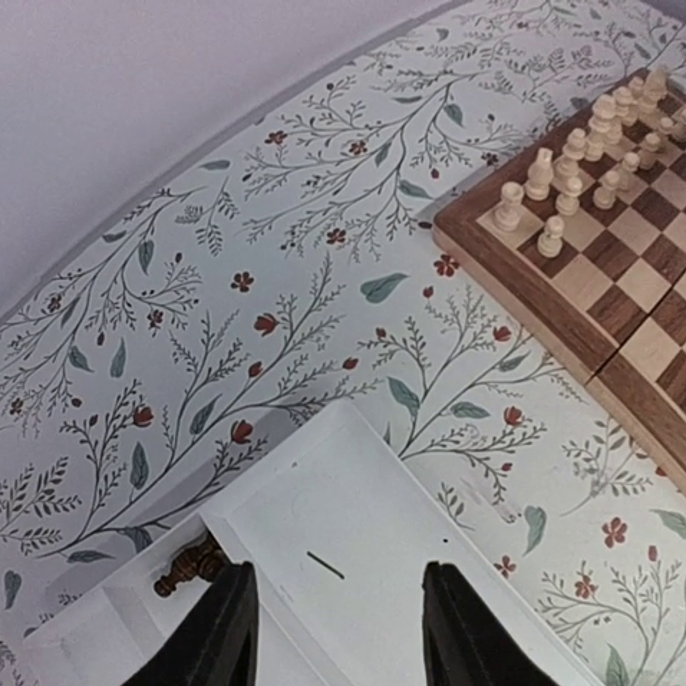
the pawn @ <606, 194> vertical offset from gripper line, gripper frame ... 5 centimeters up
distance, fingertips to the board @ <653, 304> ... 26 centimeters
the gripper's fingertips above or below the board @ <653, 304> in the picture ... below
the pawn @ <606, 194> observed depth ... 29 centimeters
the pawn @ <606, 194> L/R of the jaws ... right
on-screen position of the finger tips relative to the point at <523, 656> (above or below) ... above
